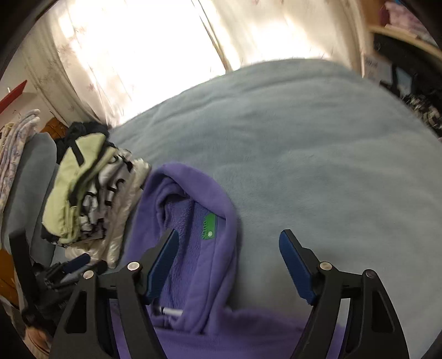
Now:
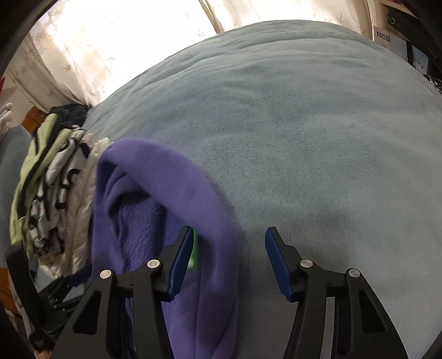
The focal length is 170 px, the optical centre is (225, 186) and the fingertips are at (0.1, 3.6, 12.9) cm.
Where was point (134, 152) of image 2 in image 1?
[180, 170]
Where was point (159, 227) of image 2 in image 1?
[189, 218]
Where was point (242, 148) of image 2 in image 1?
[241, 172]
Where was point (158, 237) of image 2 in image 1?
[189, 224]
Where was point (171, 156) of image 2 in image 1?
[202, 175]
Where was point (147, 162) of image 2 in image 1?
[188, 177]
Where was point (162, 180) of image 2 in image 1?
[196, 189]
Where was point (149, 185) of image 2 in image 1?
[189, 191]
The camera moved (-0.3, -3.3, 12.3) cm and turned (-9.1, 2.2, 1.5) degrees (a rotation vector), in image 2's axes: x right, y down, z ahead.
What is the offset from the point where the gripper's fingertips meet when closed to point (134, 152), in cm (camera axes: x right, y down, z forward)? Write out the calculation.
In image 1: (180, 170)
Lens distortion: too large to triangulate
Depth ≈ 16.2 cm
Right of the camera ≈ -9.7 cm
Down from the camera ≈ -3.6 cm
Offset = (right, down, depth) − fingertips = (-9.7, -3.6, 16.2) − (0.1, 3.6, 12.9) = (-9.8, -7.2, 3.3) cm
Between the fingers? no
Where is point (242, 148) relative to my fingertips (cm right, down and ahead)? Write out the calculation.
In image 1: (241, 172)
Lens distortion: small
Corrected for the turn = (241, 172) rotated by (9.1, -2.2, -1.5) degrees = (234, 144)
Disparity in x = 234 − 242 = -8 px, too small to triangulate
Depth ≈ 18.9 cm
Right of the camera = (x − centre x) × depth ÷ focal length = (242 − 225) × 18.9 ÷ 170 = 1.9 cm
Down from the camera = (y − centre y) × depth ÷ focal length = (148 − 186) × 18.9 ÷ 170 = -4.2 cm
Offset = (right, down, depth) − fingertips = (1.9, -4.2, 18.9) − (0.1, 3.6, 12.9) = (1.8, -7.8, 6.0) cm
Between the fingers? no
